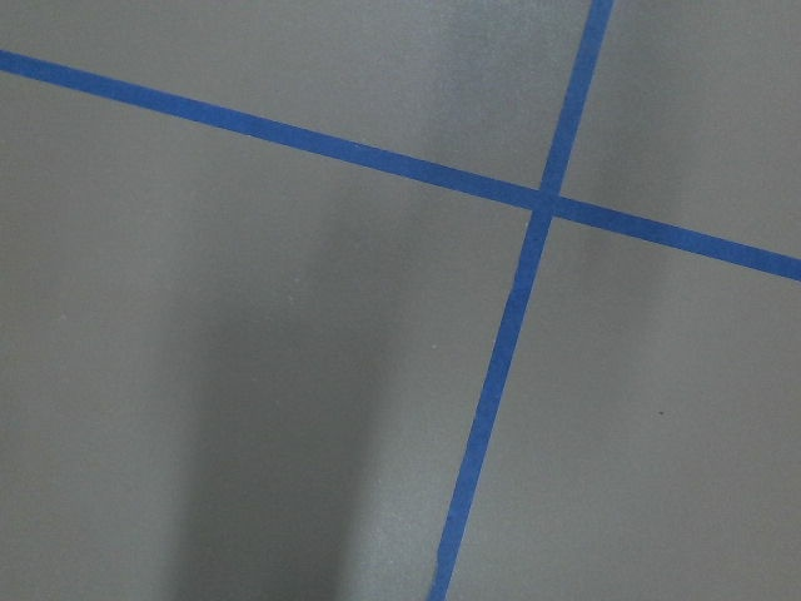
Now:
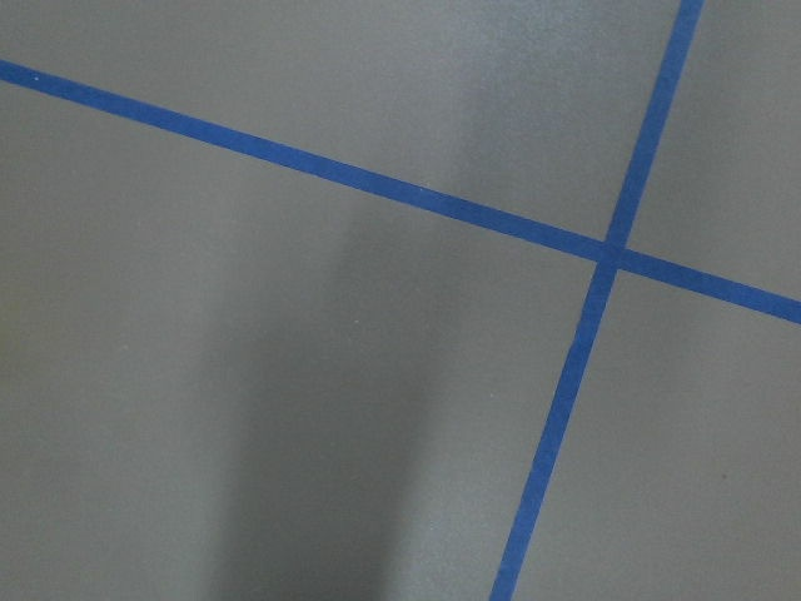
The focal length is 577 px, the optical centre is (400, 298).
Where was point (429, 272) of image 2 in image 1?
[369, 227]
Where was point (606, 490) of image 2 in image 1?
[549, 433]
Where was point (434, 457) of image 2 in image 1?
[381, 410]
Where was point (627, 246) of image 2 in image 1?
[561, 193]
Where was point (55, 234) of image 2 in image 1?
out of view
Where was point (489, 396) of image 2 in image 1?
[432, 347]
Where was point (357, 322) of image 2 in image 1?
[299, 280]
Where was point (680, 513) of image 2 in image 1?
[620, 453]
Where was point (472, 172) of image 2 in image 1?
[406, 126]
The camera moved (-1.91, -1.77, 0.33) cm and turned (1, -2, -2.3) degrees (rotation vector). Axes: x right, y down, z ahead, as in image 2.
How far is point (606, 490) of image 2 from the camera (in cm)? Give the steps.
Same point in image 1: (549, 433)
Lens distortion: small
Corrected for the turn = (549, 433) rotated by (-1, 2, 2.3) degrees = (566, 451)
Disparity in x = 566 - 606 = -40 px
Pixels from centre = 566 - 400 = 166 px
Depth = (focal length * move right - pixels from centre * move ahead) / disparity = (577 * (-1.91) - 166 * 0.33) / (-40) = (-1102.07 - 54.78) / (-40) = -1156.85 / (-40) = 28.9 cm
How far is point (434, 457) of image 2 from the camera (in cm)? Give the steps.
Same point in image 1: (381, 410)
Lens distortion: small
Corrected for the turn = (381, 410) rotated by (-1, 2, 2.3) degrees = (396, 420)
Disparity in x = 396 - 434 = -38 px
Pixels from centre = 396 - 400 = -4 px
Depth = (focal length * move right - pixels from centre * move ahead) / disparity = (577 * (-1.91) - (-4) * 0.33) / (-38) = (-1102.07 - (-1.32)) / (-38) = -1100.75 / (-38) = 29.0 cm
